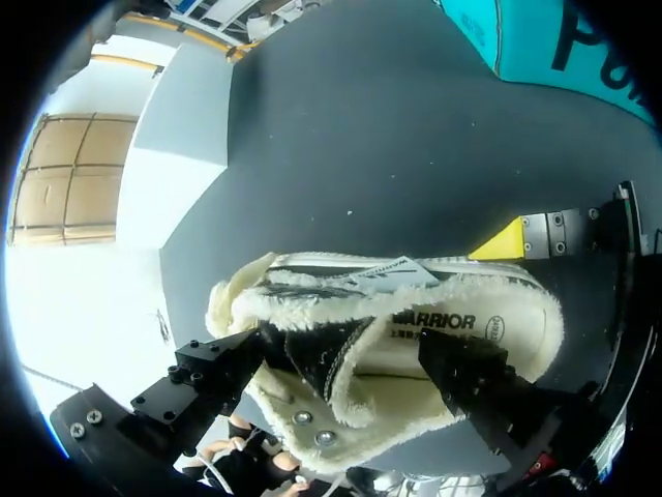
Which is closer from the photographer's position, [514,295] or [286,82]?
[514,295]

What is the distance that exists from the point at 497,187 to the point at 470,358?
110mm

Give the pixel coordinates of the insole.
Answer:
(445, 327)

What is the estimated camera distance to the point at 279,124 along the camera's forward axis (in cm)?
20.4

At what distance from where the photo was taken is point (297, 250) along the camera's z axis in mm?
193

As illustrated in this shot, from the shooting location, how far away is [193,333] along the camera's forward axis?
34.3 centimetres

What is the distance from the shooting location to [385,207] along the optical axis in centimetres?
15.2

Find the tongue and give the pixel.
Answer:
(316, 358)

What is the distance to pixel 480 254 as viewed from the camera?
0.100m

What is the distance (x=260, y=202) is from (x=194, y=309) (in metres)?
0.257

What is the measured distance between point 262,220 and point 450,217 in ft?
0.578

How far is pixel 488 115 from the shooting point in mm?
106

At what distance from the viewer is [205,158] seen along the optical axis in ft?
0.727

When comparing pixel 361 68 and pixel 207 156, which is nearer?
pixel 361 68

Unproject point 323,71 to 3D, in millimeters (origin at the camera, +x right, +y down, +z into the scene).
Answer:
(-16, -197, 174)

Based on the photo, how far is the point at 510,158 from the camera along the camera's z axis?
103 millimetres

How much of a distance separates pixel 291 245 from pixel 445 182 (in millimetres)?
139

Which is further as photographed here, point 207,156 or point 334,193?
point 207,156

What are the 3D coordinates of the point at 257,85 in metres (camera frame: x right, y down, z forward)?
(-0.118, -0.246, 0.230)
